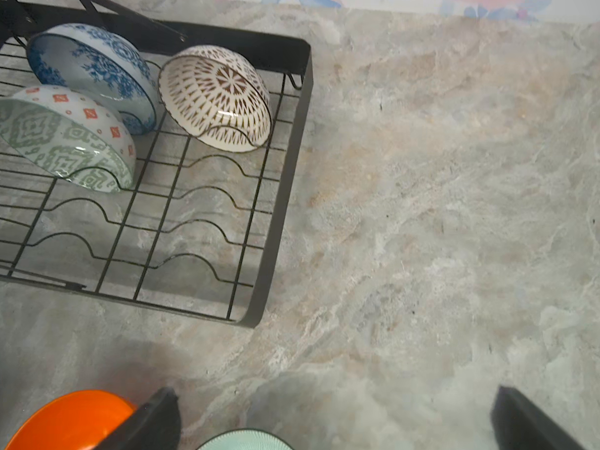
Would the gripper be moving away from the orange-patterned bowl located at (67,427) if it traveled left?
a) No b) Yes
a

right or left: where does the blue-white bowl located at (77,57) have to go to get to the dish rack located at (173,246)?
a) left b) right
b

Image-space vertical direction needed to move the orange-patterned bowl located at (67,427) onto the dish rack located at (173,246): up or down?
a) down b) up
b

With the blue-white bowl located at (77,57) as the fixed target, is the dish rack located at (173,246) moved down or up in the image?
a) up b) down
a

Would a 20 centimeters forward shift leave the gripper's fingertips short of the blue-white bowl located at (77,57)?
a) No b) Yes
b

Is 20 centimeters forward too short, in the sense that the gripper's fingertips would stop short of the dish rack located at (173,246)?
a) No b) Yes
b

